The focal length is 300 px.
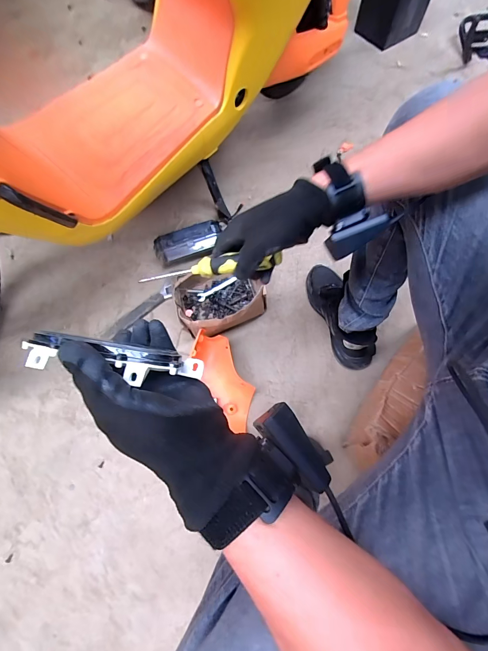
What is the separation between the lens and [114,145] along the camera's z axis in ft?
1.960

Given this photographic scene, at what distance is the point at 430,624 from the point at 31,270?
0.986m

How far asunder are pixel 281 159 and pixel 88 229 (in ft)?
2.216

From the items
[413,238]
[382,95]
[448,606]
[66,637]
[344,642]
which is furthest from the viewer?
[382,95]

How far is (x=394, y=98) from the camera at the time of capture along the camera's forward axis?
39.27 inches

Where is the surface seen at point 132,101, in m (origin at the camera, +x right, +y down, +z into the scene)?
(-0.230, -0.461, 0.615)

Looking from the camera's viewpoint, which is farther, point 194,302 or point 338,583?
point 194,302

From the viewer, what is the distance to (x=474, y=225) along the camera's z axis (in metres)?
0.358

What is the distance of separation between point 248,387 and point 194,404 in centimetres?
44.8

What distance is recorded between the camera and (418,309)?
1.495 ft

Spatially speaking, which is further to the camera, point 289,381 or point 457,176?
point 289,381

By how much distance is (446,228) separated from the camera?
383mm

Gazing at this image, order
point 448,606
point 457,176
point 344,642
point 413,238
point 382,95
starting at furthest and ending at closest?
point 382,95, point 413,238, point 457,176, point 448,606, point 344,642

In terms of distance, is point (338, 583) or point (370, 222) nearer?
point (338, 583)

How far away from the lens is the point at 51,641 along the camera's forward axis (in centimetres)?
53.6

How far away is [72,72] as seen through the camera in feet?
3.447

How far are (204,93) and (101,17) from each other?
3.244ft

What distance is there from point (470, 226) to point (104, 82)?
0.724m

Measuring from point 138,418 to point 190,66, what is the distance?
0.782m

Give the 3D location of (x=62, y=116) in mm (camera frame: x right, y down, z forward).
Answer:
(-356, -409, 585)

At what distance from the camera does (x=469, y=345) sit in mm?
352

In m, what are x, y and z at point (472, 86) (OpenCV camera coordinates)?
(0.212, -0.222, 0.278)

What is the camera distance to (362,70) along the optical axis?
1.060 meters
